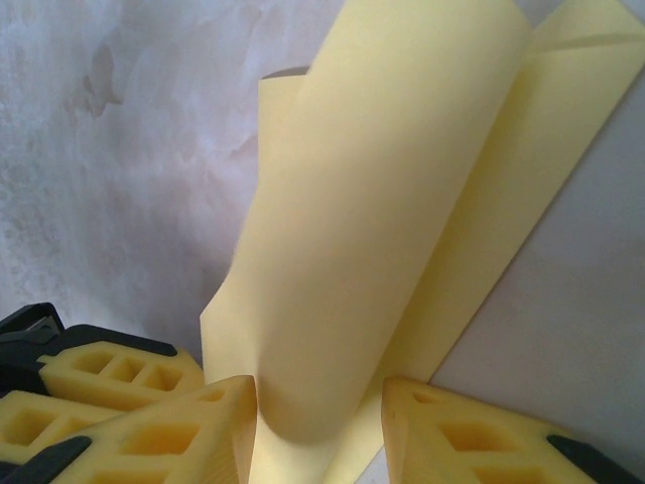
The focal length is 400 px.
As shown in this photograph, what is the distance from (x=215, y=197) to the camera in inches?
5.09

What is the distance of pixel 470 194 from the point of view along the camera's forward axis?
0.230ft

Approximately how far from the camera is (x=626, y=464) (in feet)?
0.20

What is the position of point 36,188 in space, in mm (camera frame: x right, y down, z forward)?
(-213, -44, 293)

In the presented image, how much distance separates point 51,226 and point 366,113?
294 mm

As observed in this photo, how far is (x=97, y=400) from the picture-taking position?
11.7cm

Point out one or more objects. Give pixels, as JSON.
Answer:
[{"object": "sheet", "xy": [383, 202]}]

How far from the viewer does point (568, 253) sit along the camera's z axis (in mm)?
63

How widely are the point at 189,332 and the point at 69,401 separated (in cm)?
5.3

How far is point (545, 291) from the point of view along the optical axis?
0.07 metres

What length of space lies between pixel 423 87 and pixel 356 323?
4.7 cm

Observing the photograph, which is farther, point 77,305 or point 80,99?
point 77,305

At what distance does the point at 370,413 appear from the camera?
0.09m

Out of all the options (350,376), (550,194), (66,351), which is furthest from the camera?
(66,351)

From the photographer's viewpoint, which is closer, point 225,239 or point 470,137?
point 470,137

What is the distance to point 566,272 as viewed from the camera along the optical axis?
6.3cm

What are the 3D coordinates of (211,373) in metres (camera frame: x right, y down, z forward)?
(-0.034, 0.039, 0.122)
